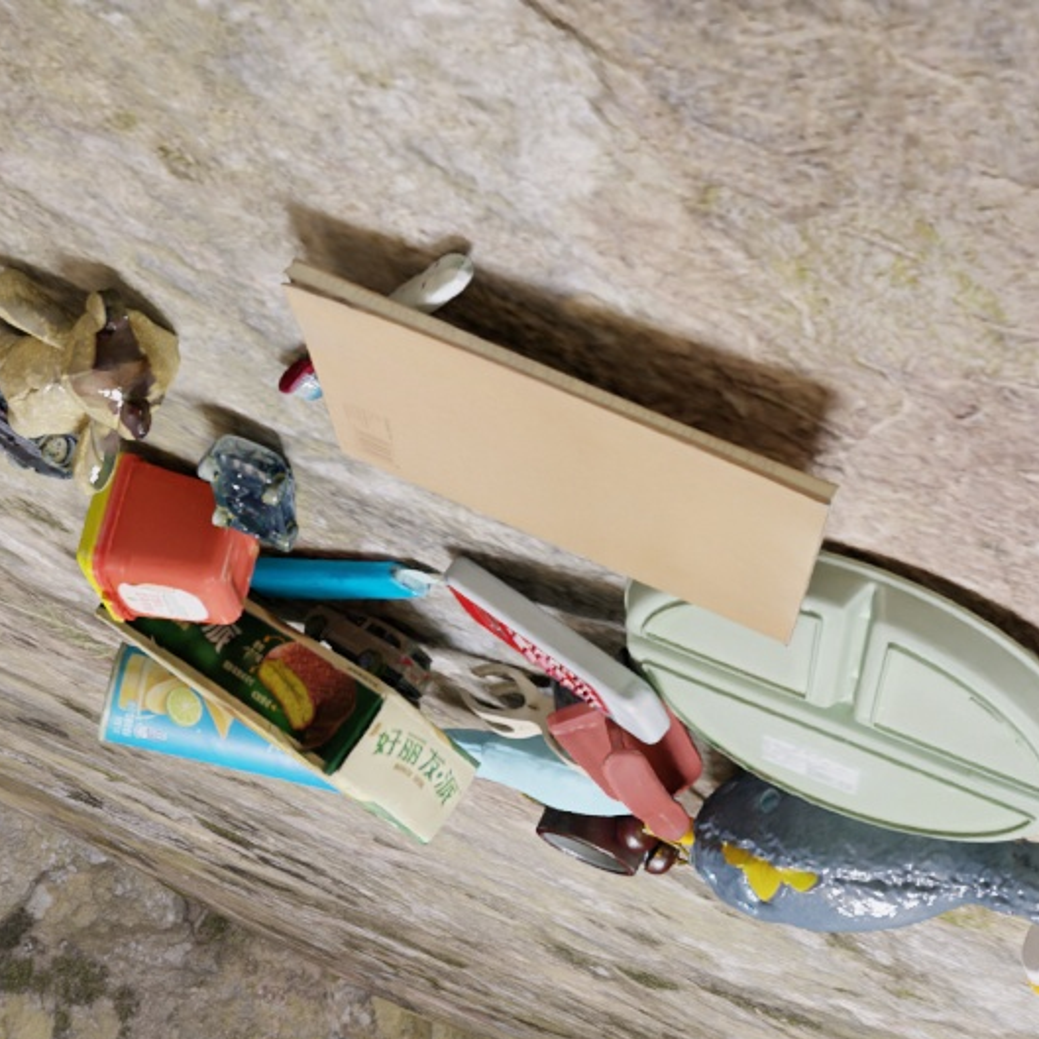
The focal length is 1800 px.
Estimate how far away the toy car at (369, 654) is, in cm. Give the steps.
Edges: (312, 606), (430, 683)
Actual size parallel to the image plane ~ 8.5 cm
Size in the image = sqrt((430 - 312)**2 + (683 - 606)**2) = 141 px
Distance = focal length * actual size / size in the image = 1800 * 8.5 / 141 = 108.5 cm
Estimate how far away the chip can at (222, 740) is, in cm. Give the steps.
Edges: (99, 733), (332, 787)
Actual size parallel to the image plane ~ 16.3 cm
Size in the image = sqrt((332 - 99)**2 + (787 - 733)**2) = 239 px
Distance = focal length * actual size / size in the image = 1800 * 16.3 / 239 = 122.8 cm
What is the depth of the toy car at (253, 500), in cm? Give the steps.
Edges: (221, 435), (290, 550)
Actual size parallel to the image plane ~ 6.6 cm
Size in the image = sqrt((290 - 221)**2 + (550 - 435)**2) = 134 px
Distance = focal length * actual size / size in the image = 1800 * 6.6 / 134 = 88.7 cm
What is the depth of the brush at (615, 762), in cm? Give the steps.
Edges: (557, 698), (692, 825)
Actual size parallel to the image plane ~ 10.1 cm
Size in the image = sqrt((692 - 557)**2 + (825 - 698)**2) = 185 px
Distance = focal length * actual size / size in the image = 1800 * 10.1 / 185 = 98.3 cm
